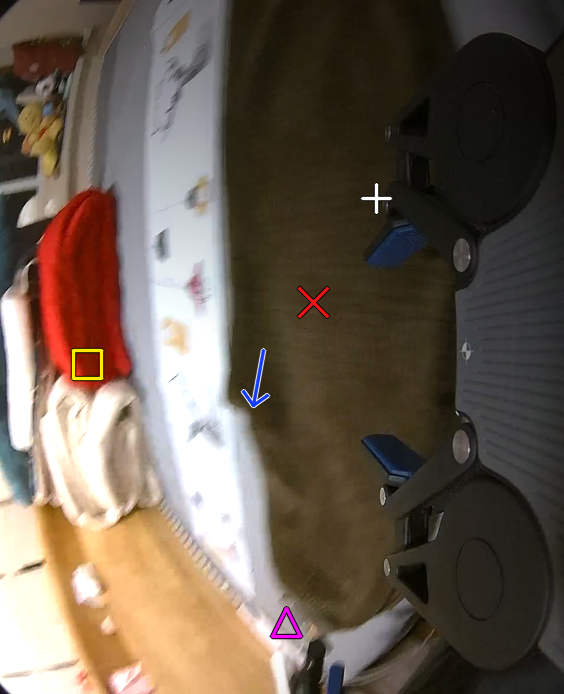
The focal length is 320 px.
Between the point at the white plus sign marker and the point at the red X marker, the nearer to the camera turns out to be the point at the white plus sign marker.
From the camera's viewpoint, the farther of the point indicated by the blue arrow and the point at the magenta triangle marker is the point at the magenta triangle marker.
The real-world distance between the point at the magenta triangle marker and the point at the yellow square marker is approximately 87.9 centimetres.
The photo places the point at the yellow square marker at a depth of 81.8 centimetres.
